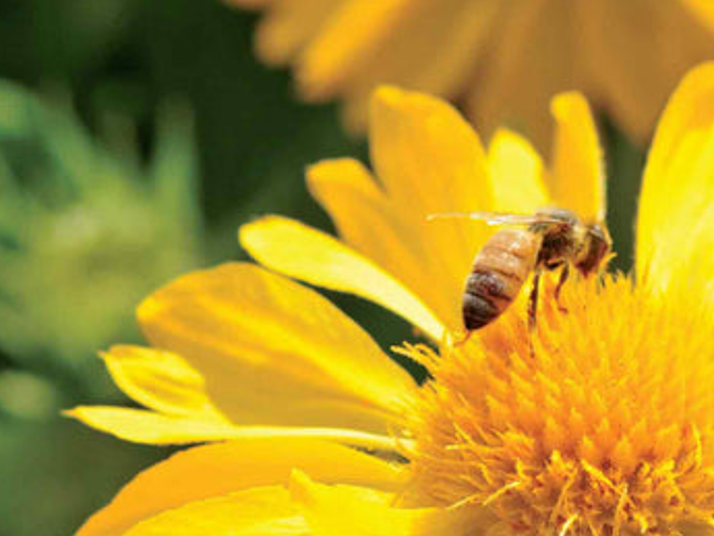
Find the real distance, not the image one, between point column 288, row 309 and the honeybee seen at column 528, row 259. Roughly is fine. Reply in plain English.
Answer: Close to 2 cm.
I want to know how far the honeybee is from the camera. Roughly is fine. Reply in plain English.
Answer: About 22 cm from the camera.
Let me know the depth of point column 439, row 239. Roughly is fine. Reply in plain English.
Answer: Roughly 24 cm.
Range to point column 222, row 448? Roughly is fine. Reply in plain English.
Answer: 21 cm, roughly.
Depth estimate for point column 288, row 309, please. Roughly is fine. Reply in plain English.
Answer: It's roughly 23 cm from the lens.
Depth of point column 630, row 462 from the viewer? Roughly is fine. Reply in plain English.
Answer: About 21 cm.
